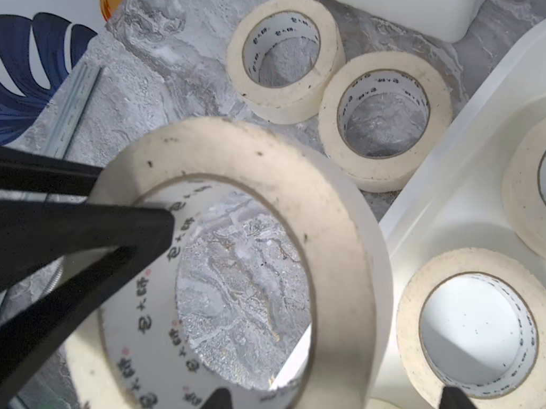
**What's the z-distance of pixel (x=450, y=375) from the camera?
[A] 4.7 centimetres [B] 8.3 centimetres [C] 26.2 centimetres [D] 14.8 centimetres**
[C] 26.2 centimetres

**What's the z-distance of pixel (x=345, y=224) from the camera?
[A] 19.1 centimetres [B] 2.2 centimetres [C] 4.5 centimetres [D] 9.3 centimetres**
[D] 9.3 centimetres

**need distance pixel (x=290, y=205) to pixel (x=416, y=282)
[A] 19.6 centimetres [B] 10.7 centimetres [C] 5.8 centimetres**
[A] 19.6 centimetres

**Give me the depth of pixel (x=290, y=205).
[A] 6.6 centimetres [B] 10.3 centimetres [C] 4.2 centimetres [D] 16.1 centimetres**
[B] 10.3 centimetres

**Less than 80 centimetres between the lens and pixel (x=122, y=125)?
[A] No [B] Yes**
[B] Yes

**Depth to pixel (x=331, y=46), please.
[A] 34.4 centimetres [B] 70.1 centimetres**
[A] 34.4 centimetres

